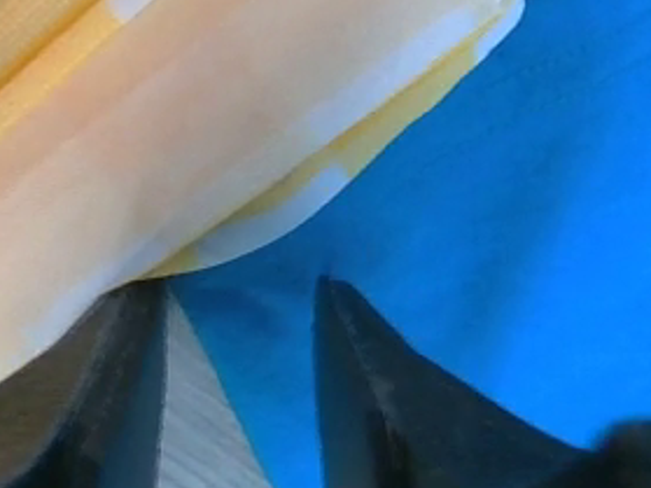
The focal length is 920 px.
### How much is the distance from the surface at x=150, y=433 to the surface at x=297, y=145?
4.8 centimeters

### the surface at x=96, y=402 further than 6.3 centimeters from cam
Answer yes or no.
yes

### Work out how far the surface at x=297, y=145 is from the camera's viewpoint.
14.0 centimeters

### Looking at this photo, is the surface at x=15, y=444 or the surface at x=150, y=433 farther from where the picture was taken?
the surface at x=150, y=433

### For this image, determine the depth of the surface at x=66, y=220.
13.6 centimeters

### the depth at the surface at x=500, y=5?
13.9 centimeters

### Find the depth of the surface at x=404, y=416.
9.1 centimeters

